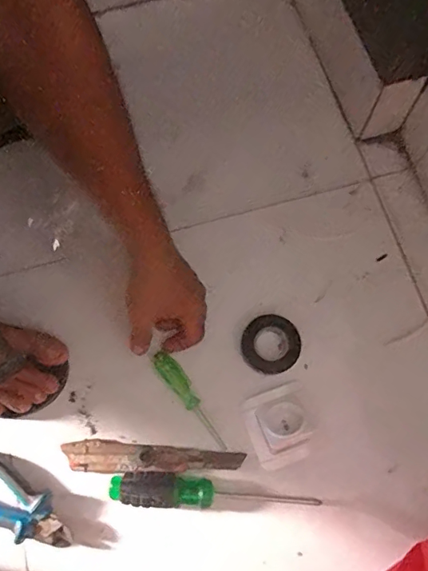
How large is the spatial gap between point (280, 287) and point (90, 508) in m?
0.320

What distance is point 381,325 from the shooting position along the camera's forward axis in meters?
0.557

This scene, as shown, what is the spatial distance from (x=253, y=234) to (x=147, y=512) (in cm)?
33.7

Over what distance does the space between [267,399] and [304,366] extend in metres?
0.057

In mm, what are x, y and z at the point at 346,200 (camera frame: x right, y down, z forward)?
(165, -106, 600)

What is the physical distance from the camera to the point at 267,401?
52.8cm

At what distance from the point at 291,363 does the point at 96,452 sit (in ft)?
0.752

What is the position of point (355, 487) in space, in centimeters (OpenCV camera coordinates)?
(14.7, 21.0, 49.9)

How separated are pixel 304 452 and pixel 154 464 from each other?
0.523 ft

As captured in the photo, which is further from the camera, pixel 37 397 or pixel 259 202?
pixel 259 202

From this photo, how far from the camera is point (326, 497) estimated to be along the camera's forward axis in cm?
49.4

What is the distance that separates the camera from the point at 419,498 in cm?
49.8

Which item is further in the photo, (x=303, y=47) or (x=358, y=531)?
(x=303, y=47)

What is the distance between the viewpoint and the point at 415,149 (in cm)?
58.7

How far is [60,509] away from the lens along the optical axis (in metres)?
0.494

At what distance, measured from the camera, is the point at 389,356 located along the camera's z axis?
1.802 feet

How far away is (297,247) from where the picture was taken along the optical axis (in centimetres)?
58.7

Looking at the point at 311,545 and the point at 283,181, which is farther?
the point at 283,181

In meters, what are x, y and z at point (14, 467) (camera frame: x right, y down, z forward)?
(-0.211, 0.193, 0.504)

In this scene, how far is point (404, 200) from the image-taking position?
601mm

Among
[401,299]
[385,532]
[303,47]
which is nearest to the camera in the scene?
[385,532]

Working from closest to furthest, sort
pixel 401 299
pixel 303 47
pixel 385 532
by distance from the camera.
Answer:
pixel 385 532
pixel 401 299
pixel 303 47

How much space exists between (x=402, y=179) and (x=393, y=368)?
235mm
